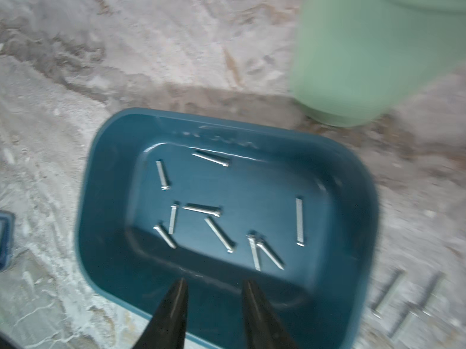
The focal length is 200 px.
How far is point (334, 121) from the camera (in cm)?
19.8
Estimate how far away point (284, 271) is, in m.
0.203
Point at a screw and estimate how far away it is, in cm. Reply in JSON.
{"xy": [165, 185], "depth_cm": 23.7}
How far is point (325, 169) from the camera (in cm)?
18.4
